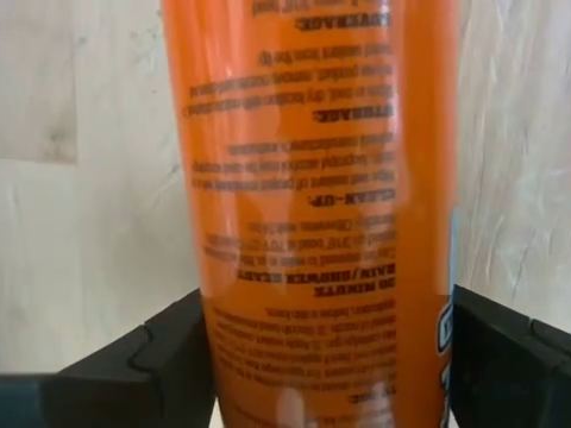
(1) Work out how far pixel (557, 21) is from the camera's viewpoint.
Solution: 7.8 centimetres
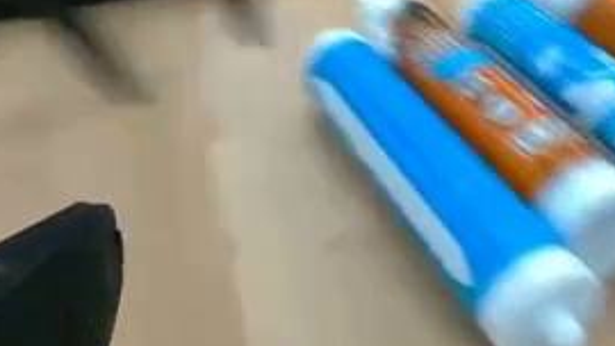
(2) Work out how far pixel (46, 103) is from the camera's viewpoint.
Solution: 48.0 centimetres
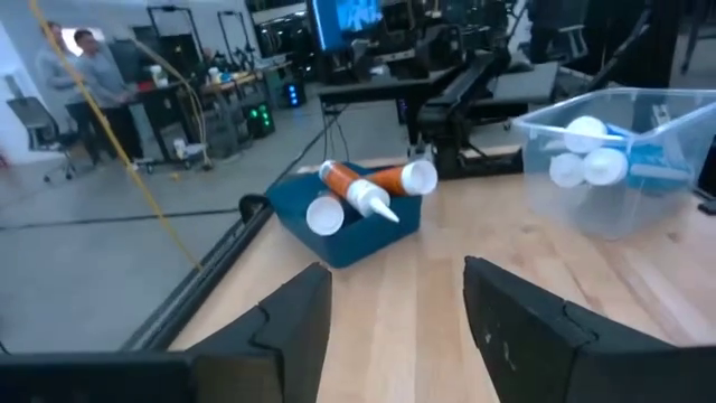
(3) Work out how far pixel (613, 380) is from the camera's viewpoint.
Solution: 5.0 centimetres
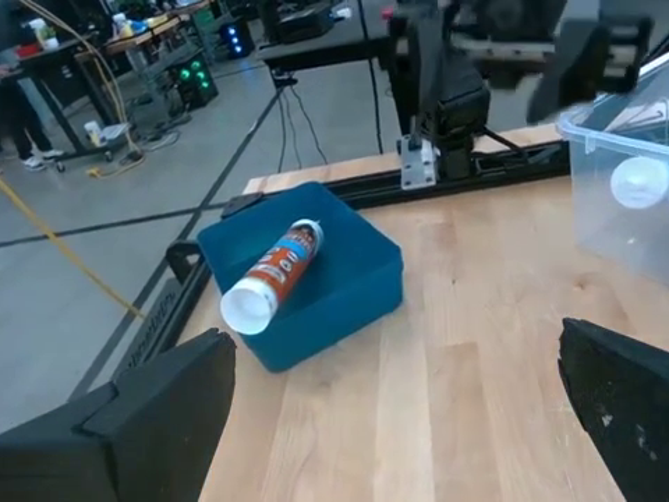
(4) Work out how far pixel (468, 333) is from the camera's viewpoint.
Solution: 43.9 centimetres
